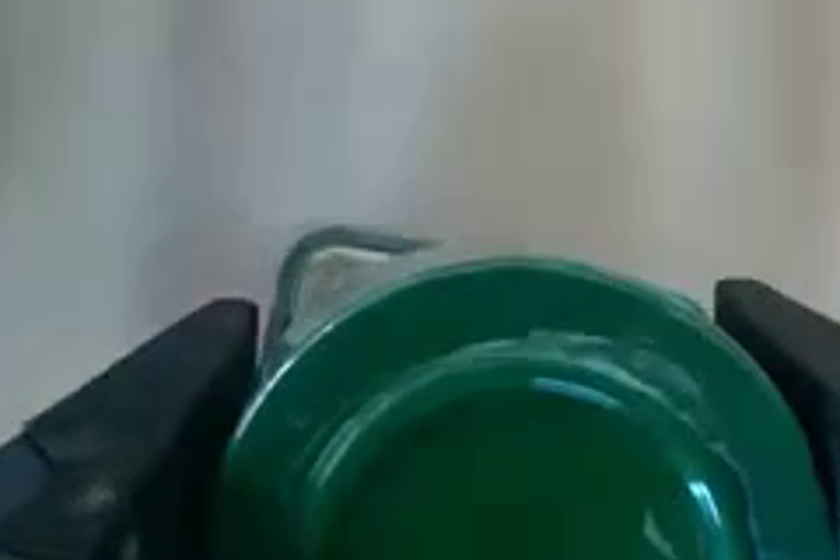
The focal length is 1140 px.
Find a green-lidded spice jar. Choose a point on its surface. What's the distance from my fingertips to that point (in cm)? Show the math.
Where the fingertips would meet: at (472, 336), depth ~ 11.0 cm
Green-lidded spice jar: at (526, 547), depth ~ 7.5 cm
Ahead = object depth - fingertip depth = 7.5 - 11.0 = -3.5 cm
Right of the fingertips ~ 0.0 cm
Down from the fingertips ~ 0.8 cm
Distance = sqrt(ahead**2 + right**2 + down**2) = sqrt((-3.5)**2 + 0.0**2 + 0.8**2) = 3.6 cm
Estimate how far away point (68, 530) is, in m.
0.062
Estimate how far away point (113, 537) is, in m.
0.062
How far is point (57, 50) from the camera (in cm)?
18.5
